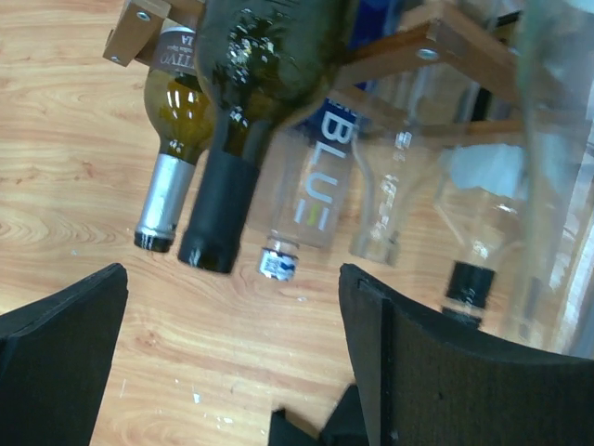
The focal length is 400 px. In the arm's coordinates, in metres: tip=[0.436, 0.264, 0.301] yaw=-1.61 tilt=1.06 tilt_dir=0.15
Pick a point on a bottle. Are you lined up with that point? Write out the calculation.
Bottle: pixel (272, 42)
Spot straight below the gripper: (325, 281)
Gap right in the image ≈ 0.011 m (measured parallel to the ground, though from here the point appears left of the landing spot)
Gap up in the image ≈ 0.104 m
Image right, in the arm's axes = (cos(yaw), sin(yaw)) = (cos(-1.61), sin(-1.61)) = (-0.039, -0.999)
Image up, in the arm's axes = (-sin(yaw), cos(yaw)) = (0.999, -0.039)
Move = gap right × image right + gap up × image up = 0.011 × (-0.039, -0.999) + 0.104 × (0.999, -0.039) = (0.103, -0.015) m
Goal = tip + move = (0.436, 0.264) + (0.103, -0.015) = (0.539, 0.249) m
Length of the move = √(0.103² + (-0.015)²) = 0.104 m
Lined up (within 0.02 m)? 0.104 ≥ 0.02, so no
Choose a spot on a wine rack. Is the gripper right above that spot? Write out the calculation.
Wine rack: pixel (441, 37)
Spot straight below the gripper: (325, 281)
Gap right in the image ≈ 0.081 m
Gap up in the image ≈ 0.096 m
Image right, in the arm's axes = (cos(yaw), sin(yaw)) = (cos(-1.61), sin(-1.61)) = (-0.039, -0.999)
Image up, in the arm's axes = (-sin(yaw), cos(yaw)) = (0.999, -0.039)
Move = gap right × image right + gap up × image up = 0.081 × (-0.039, -0.999) + 0.096 × (0.999, -0.039) = (0.093, -0.085) m
Goal = tip + move = (0.436, 0.264) + (0.093, -0.085) = (0.529, 0.179) m
Length of the move = √(0.093² + (-0.085)²) = 0.126 m
Lined up (within 0.02 m)? 0.126 ≥ 0.02, so no
